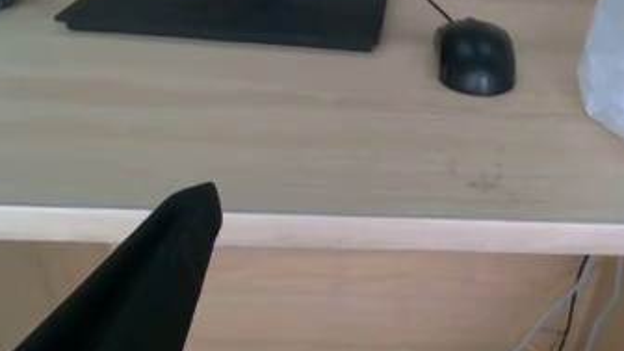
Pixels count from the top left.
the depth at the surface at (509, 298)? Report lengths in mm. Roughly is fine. 942 millimeters
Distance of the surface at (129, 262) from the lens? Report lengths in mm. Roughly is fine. 105 millimeters
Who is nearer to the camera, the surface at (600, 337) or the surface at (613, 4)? the surface at (613, 4)
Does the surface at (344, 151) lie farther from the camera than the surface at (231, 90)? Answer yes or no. no
